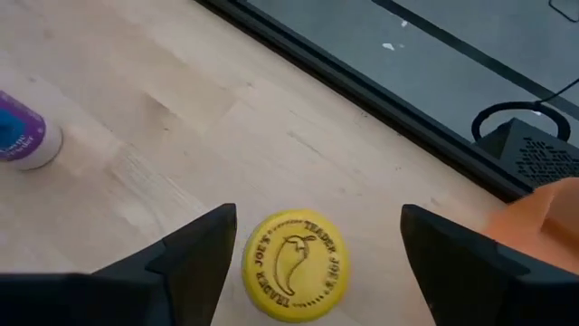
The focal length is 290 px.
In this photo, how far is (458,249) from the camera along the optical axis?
74mm

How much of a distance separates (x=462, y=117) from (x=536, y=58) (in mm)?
559

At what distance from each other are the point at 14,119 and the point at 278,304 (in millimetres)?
228

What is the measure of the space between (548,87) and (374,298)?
65.55 inches

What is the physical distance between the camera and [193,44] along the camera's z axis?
0.292 m

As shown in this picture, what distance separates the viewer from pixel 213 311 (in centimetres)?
8.5

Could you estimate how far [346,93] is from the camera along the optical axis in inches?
11.00

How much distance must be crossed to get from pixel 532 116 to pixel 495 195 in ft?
3.532

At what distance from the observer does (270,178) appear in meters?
0.252

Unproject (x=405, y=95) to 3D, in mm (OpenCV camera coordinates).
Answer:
(500, -306, 1287)

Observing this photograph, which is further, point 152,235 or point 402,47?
point 402,47

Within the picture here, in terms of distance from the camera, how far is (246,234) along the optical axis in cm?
23.6

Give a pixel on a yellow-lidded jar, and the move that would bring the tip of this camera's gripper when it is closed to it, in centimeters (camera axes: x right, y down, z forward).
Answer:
[294, 265], offset (-1.0, 2.6, 2.0)

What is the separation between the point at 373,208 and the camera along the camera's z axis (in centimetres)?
24.9

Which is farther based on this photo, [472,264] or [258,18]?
[258,18]

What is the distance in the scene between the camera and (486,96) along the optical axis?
131.5 cm

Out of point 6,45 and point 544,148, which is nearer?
point 6,45

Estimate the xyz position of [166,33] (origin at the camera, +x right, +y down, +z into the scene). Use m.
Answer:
(-0.127, -0.132, 0.294)
